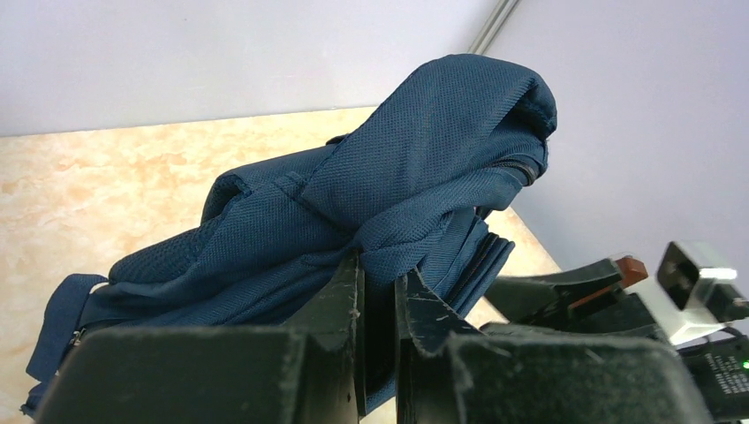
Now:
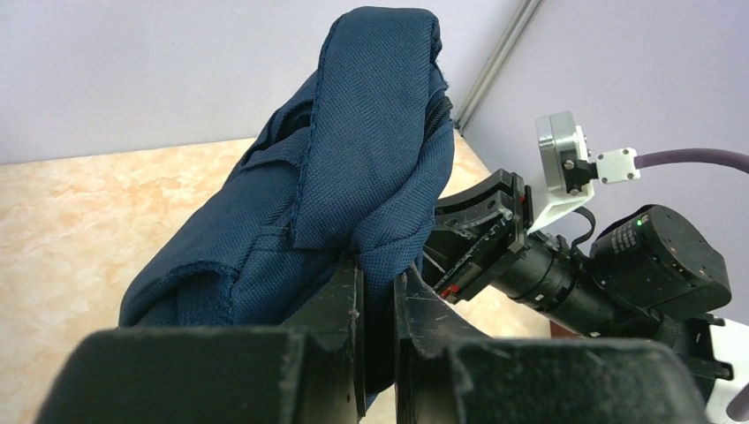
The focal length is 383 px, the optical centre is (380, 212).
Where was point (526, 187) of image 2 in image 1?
moved
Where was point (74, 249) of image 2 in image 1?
[89, 223]
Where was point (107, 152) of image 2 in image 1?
[108, 127]
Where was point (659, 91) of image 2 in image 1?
[622, 85]
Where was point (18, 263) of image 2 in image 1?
[34, 236]
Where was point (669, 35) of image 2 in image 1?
[632, 36]
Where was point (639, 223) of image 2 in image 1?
moved
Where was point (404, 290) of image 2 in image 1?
on the gripper
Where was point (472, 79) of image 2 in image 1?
hidden
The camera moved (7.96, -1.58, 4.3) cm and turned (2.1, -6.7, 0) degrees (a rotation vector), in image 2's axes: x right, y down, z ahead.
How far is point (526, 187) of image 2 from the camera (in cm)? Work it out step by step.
In image 1: it moved, so can't triangulate
Depth by eye ≈ 28.8 cm
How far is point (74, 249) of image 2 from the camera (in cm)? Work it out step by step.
In image 1: (89, 223)
Lens distortion: small
With the camera's turn undone = (89, 223) rotated by (-2.1, 6.7, 0) degrees = (154, 236)
Shift in x = 154 - 74 = 80 px
Pixels from centre = 154 - 380 = -226 px
Depth = (focal length * move right - pixels from centre * move ahead) / shift = (383 * 7.96 - (-226) * 4.3) / 80 = (3048.68 - (-971.8)) / 80 = 4020.48 / 80 = 50.3 cm
